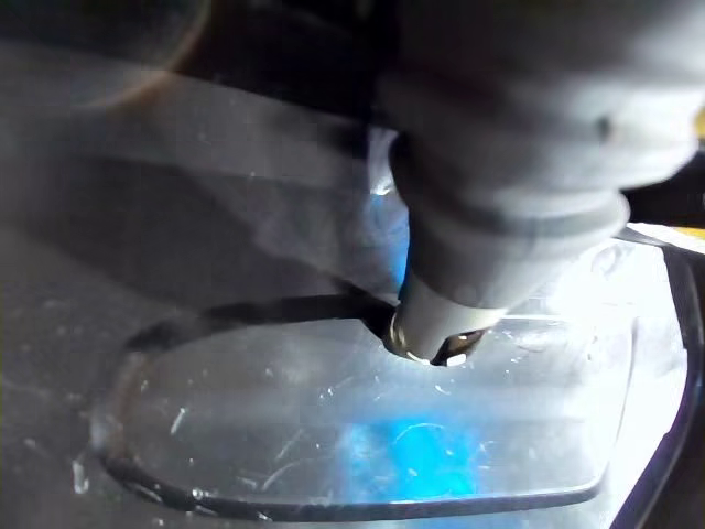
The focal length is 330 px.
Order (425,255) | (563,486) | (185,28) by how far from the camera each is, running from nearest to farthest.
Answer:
(425,255) → (185,28) → (563,486)

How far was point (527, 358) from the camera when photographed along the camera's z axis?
0.139 m

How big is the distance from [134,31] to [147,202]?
0.049 metres

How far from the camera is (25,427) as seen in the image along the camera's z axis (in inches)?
3.94

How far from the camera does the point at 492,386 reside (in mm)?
136

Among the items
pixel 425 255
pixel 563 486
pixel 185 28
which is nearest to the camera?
pixel 425 255

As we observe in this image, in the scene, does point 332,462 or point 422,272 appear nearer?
point 422,272

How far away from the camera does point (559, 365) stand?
0.482 feet

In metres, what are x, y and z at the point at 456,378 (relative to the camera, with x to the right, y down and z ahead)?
(0.037, 0.040, 0.129)

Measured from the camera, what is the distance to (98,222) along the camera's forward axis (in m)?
0.104

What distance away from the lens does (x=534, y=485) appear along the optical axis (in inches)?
5.78

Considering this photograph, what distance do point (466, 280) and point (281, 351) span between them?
0.069 metres

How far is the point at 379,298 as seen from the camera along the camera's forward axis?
0.112 meters

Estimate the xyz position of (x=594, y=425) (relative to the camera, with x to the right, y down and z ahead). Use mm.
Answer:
(111, 72, 160)

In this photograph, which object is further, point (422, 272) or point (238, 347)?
point (238, 347)

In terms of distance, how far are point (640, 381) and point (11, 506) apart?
251 millimetres

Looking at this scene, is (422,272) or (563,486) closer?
(422,272)

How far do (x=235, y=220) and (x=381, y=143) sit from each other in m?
0.054

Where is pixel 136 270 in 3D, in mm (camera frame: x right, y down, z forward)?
(-73, -1, 107)

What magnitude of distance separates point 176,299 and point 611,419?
0.202m

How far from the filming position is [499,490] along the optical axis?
14.2 cm

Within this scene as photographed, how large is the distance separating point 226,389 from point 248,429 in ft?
0.052

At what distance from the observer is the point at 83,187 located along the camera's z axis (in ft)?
0.333
